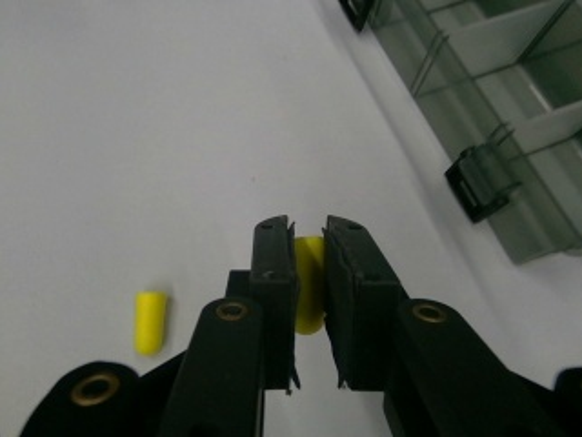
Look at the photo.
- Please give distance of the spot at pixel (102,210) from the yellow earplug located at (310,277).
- 0.132 metres
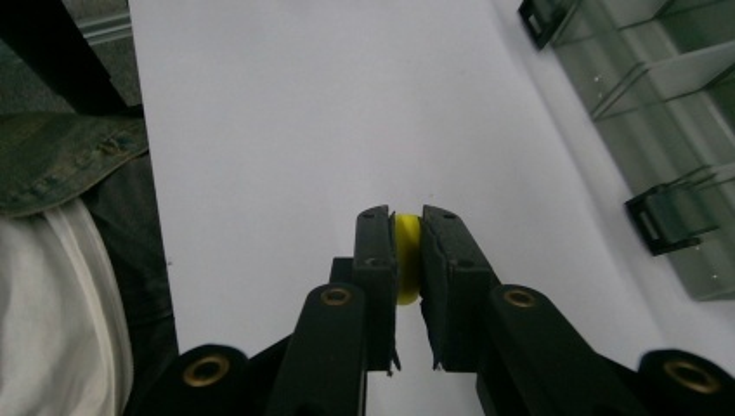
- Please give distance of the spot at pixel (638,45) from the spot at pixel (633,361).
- 0.164 metres
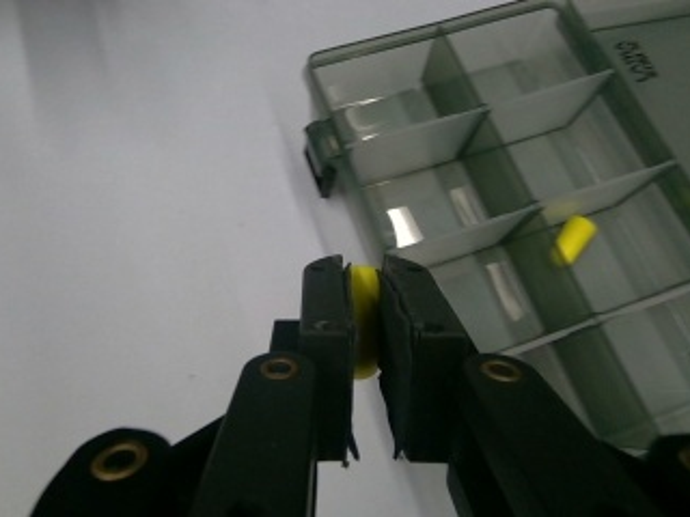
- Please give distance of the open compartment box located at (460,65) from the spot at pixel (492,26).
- 0.036 metres
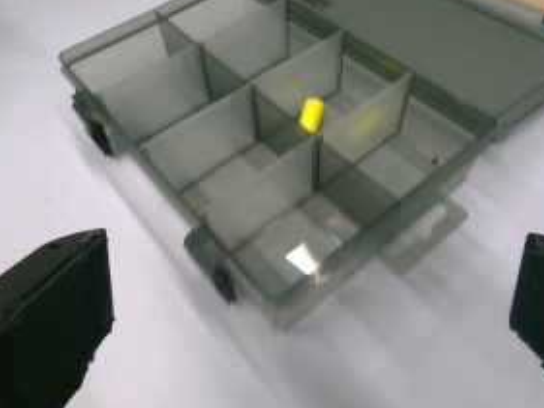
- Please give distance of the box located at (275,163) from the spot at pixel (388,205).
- 0.050 metres
